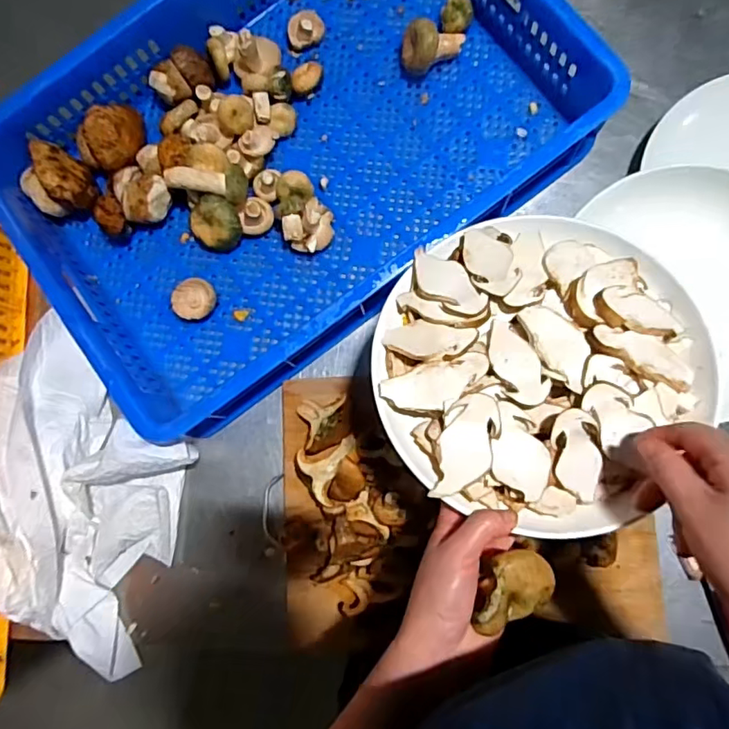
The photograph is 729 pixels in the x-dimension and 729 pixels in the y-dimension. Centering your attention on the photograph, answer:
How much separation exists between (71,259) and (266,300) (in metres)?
0.22

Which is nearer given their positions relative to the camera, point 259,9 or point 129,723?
point 259,9

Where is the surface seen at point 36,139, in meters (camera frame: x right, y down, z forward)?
(-0.358, -0.246, 0.587)

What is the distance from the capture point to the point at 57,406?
23.45 inches

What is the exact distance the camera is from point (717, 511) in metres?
0.28

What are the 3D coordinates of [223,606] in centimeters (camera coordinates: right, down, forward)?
(-15.4, 26.5, 59.6)

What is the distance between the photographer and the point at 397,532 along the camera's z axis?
54.0 centimetres

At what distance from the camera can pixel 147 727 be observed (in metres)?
1.57

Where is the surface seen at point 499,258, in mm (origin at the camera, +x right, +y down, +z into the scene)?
(105, -83, 421)

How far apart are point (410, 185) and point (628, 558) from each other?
0.46m

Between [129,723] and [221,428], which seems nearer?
[221,428]

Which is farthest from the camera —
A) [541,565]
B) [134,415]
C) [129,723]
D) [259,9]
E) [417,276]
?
[129,723]

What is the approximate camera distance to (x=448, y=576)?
348 mm

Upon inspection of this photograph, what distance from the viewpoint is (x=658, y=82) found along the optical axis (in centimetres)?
63.1

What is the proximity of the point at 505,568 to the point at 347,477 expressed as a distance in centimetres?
21.4

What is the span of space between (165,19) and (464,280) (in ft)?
1.54

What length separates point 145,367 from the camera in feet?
2.00

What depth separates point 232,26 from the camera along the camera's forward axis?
0.64 meters

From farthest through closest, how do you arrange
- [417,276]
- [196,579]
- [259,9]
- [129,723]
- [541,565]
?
[129,723], [259,9], [196,579], [417,276], [541,565]

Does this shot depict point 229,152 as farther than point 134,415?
Yes

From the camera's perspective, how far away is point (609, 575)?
541 mm

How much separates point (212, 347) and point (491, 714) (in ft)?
1.54

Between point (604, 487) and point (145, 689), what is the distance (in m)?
1.68
